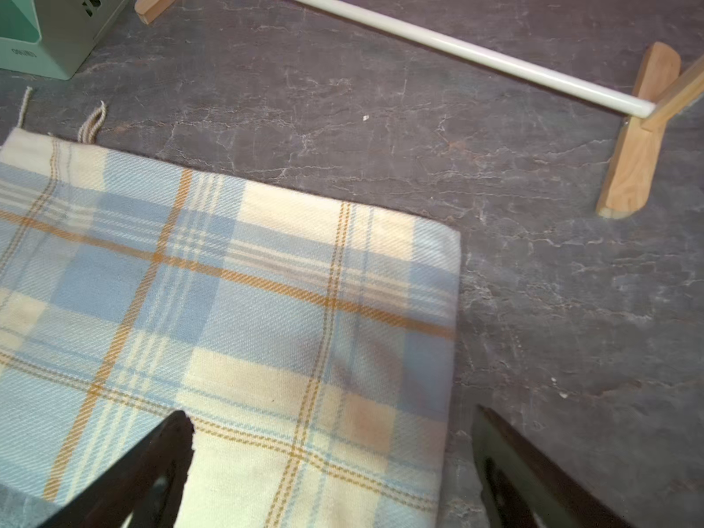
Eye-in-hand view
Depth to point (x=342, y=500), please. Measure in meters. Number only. 0.188
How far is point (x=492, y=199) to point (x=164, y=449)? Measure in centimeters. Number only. 30.0
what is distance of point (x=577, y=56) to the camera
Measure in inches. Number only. 14.2
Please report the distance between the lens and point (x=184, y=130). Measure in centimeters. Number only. 31.1
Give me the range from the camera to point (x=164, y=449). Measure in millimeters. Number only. 76
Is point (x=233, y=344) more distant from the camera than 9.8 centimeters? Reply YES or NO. YES.
